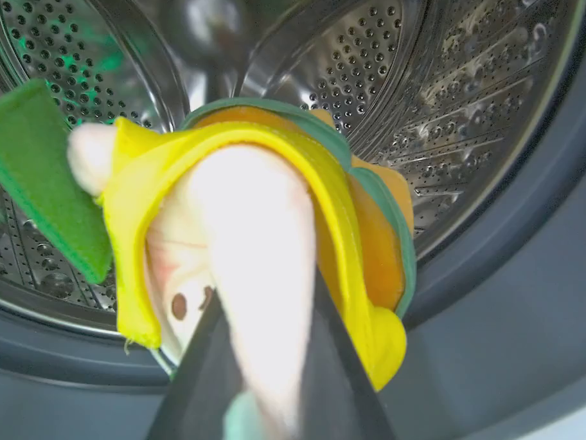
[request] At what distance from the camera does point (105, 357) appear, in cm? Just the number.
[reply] 17
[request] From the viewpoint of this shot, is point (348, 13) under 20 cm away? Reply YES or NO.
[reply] NO
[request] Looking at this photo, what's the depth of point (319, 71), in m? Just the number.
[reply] 0.43
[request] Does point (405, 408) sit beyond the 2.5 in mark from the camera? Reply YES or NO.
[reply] YES
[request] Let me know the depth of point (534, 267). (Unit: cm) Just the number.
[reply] 13
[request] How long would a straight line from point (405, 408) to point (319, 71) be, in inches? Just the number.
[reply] 16
